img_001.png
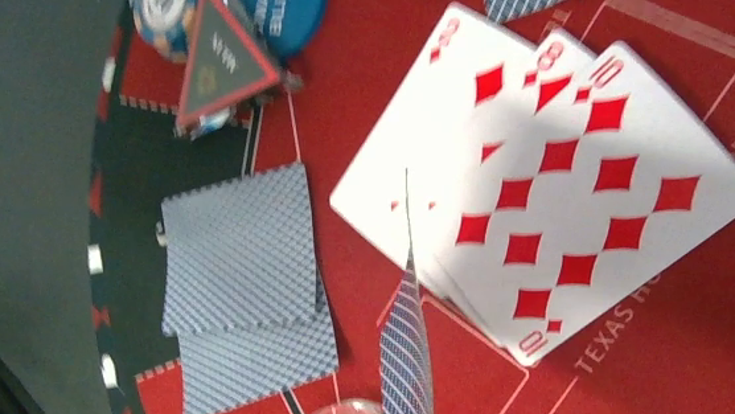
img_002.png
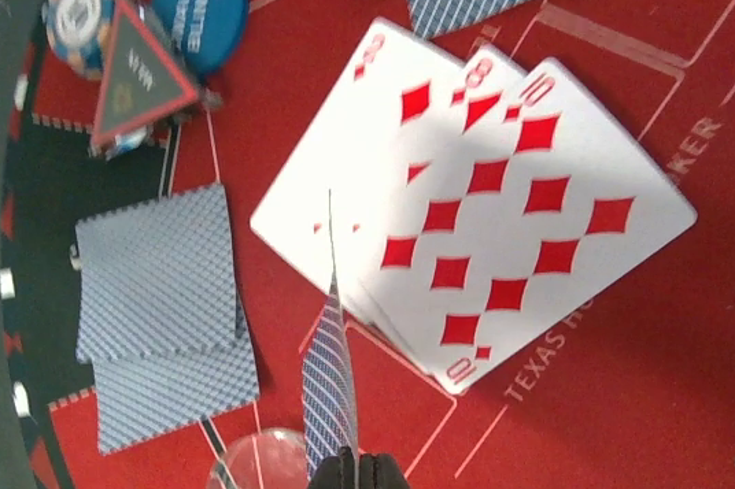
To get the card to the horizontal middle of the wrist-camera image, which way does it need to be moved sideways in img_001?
left
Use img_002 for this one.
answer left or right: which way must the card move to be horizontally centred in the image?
left
